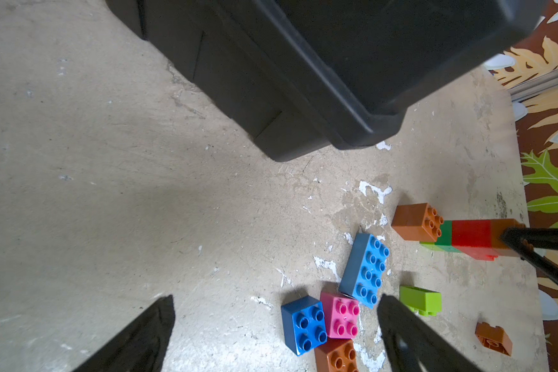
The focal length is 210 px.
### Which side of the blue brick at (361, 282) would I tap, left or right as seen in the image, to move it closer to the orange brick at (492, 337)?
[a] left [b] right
a

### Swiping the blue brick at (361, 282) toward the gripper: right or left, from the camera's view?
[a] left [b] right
a

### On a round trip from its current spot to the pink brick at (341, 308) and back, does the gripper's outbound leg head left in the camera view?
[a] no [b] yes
a

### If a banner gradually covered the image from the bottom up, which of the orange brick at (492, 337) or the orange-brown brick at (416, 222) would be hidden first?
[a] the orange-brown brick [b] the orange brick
b

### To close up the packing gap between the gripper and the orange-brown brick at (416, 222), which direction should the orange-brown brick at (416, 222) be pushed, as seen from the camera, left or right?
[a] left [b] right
a

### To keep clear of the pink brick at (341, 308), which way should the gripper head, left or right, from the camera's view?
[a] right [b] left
b

